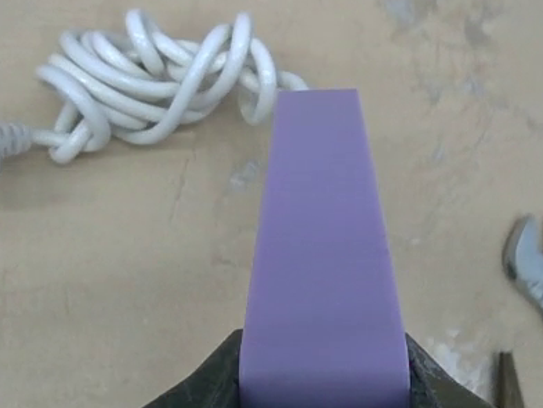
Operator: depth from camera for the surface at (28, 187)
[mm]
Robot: 297
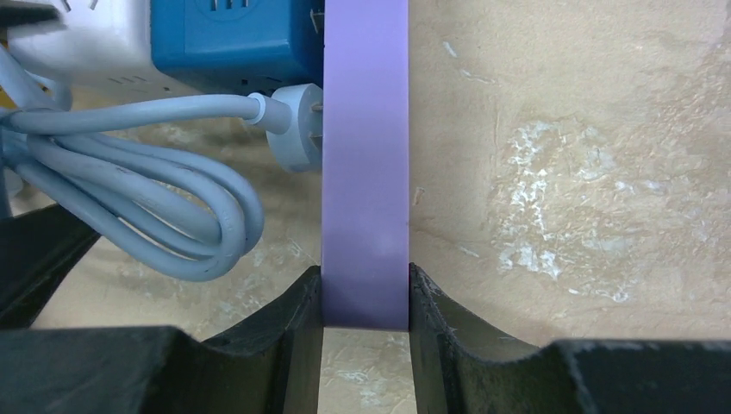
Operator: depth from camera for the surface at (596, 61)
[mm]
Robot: 171
